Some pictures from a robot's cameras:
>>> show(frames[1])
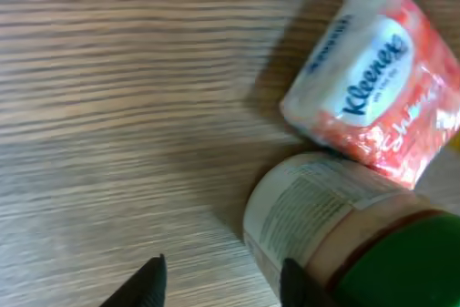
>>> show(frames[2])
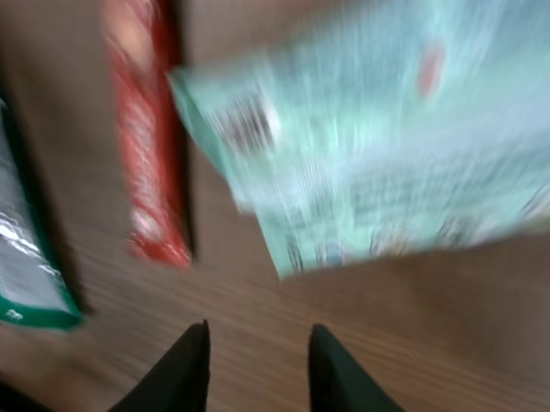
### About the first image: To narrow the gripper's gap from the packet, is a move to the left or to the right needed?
Right.

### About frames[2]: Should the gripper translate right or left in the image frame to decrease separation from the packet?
Left.

